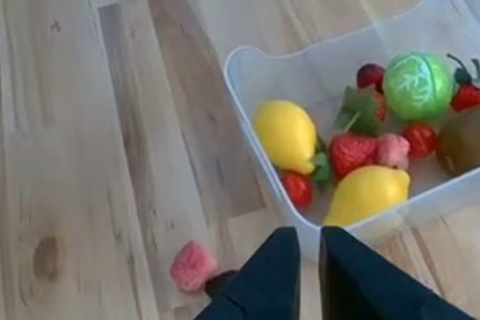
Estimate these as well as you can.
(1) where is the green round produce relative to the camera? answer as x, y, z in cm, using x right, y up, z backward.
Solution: (10.6, 5.5, -36.2)
